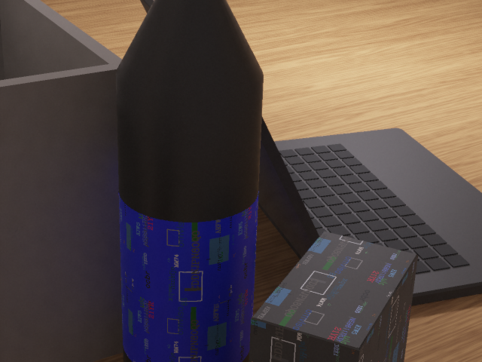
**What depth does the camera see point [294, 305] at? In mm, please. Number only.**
497

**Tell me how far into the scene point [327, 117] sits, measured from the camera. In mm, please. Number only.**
1128

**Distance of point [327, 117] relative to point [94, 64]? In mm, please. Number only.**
535

